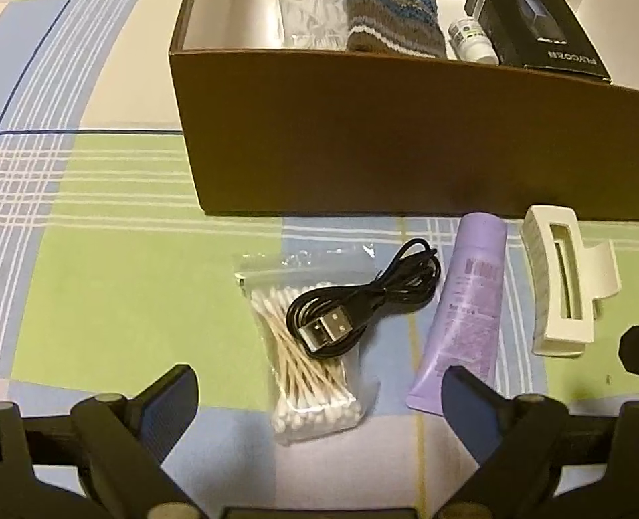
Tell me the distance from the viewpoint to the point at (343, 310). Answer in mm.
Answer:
218 mm
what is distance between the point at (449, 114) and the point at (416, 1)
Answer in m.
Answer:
0.182 m
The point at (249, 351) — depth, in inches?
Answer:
9.7 in
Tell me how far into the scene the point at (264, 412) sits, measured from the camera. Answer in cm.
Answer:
23.3 cm
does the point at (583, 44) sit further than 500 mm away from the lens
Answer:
Nope
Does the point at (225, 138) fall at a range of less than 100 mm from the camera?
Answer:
Nope
